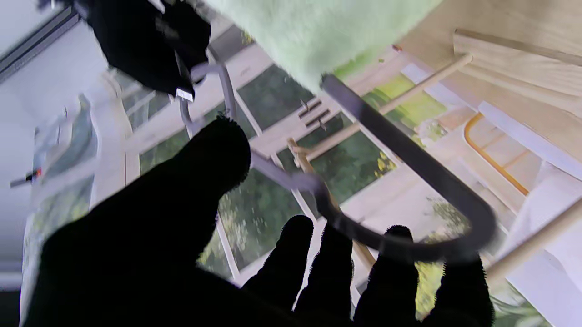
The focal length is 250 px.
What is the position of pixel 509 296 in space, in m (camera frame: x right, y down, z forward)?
(0.341, 0.213, 0.394)

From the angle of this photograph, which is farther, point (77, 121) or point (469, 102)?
point (77, 121)

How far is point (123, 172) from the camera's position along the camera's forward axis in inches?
29.17

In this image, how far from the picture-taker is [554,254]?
401 mm

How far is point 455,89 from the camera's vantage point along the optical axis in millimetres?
570

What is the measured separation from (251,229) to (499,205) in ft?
1.59

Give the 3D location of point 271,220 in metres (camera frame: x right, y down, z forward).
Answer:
(-0.055, 0.118, 0.532)

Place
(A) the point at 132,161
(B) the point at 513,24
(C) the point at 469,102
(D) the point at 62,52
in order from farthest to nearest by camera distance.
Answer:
1. (D) the point at 62,52
2. (A) the point at 132,161
3. (C) the point at 469,102
4. (B) the point at 513,24

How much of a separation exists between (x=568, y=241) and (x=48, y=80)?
5.575ft

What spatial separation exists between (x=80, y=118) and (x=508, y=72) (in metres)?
1.30

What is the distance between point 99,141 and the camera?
846mm

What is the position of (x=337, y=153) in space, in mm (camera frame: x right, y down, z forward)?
(91, -25, 563)

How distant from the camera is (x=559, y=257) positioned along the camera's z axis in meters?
0.40

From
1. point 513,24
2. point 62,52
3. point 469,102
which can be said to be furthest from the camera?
point 62,52

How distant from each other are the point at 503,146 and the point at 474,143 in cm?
5.2

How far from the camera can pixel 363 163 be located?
1.771 ft

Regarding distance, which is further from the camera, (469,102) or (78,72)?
(78,72)

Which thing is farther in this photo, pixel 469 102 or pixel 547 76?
pixel 469 102

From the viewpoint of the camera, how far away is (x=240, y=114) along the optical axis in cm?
72.0

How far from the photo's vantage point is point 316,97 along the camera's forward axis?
2.180 feet

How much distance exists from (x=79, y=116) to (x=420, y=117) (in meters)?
1.20

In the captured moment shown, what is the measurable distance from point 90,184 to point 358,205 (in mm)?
797

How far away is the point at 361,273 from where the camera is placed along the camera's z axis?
0.45 metres
